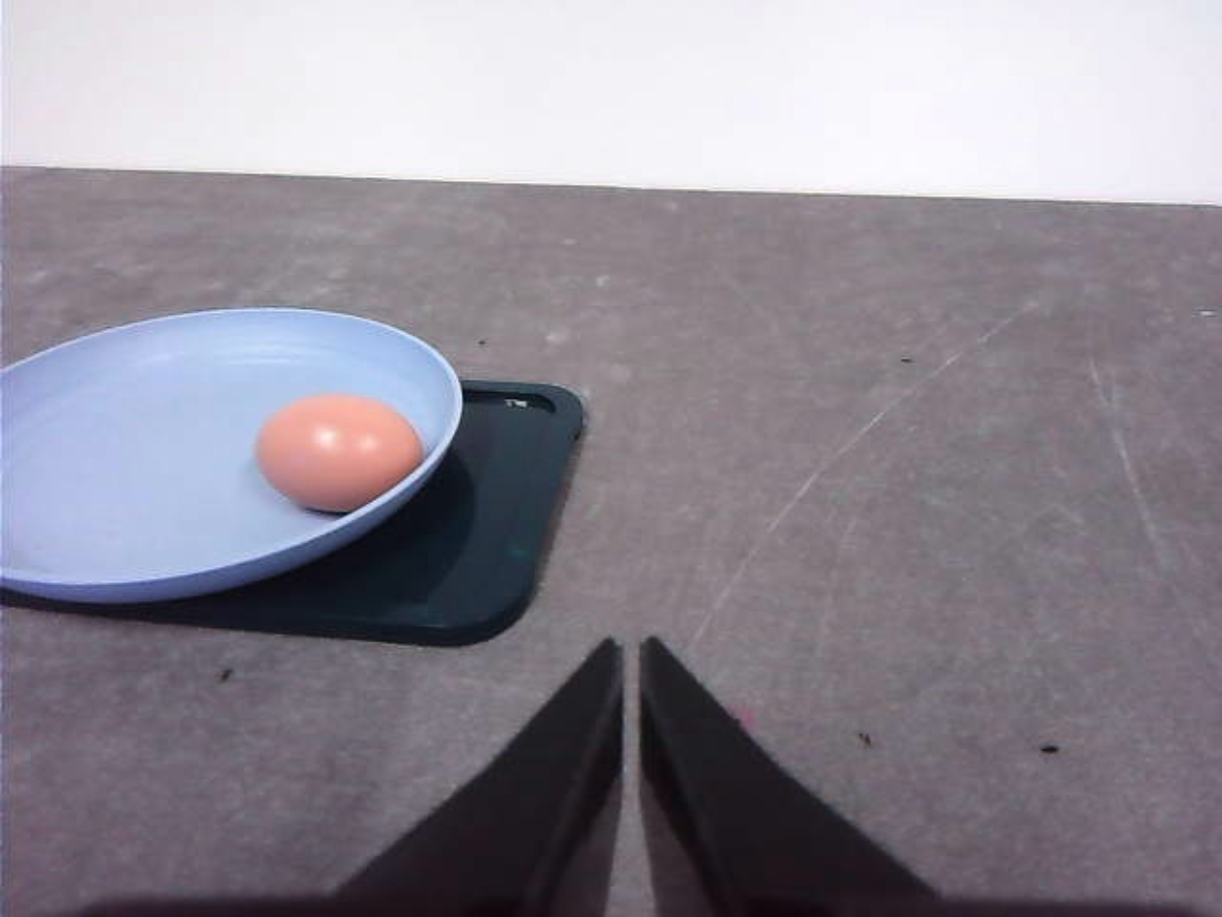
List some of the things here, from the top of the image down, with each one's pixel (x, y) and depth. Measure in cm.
1. orange egg-shaped object: [323, 451], 30.3 cm
2. light blue plate: [130, 472], 34.3 cm
3. black tray: [459, 564], 30.7 cm

